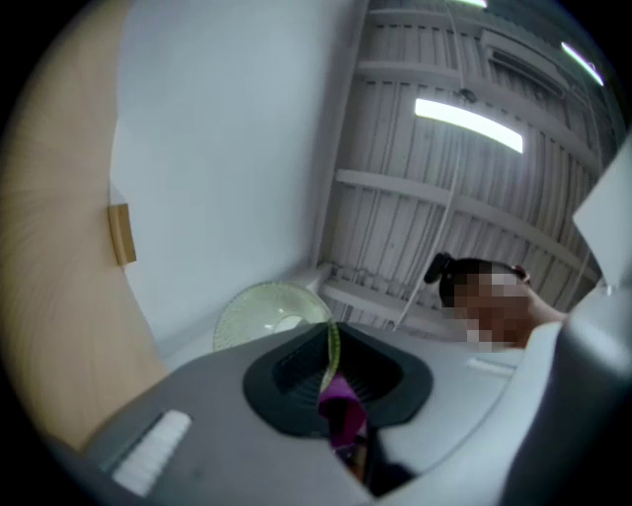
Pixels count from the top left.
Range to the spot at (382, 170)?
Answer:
approximately 1.67 metres
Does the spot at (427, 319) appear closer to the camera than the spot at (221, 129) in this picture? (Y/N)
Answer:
N
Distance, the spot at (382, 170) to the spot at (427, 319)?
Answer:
approximately 1.98 metres
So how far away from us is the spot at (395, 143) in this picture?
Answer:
approximately 1.51 metres
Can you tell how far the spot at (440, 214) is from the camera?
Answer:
approximately 1.49 metres
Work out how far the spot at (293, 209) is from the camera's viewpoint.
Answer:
approximately 1.41 metres
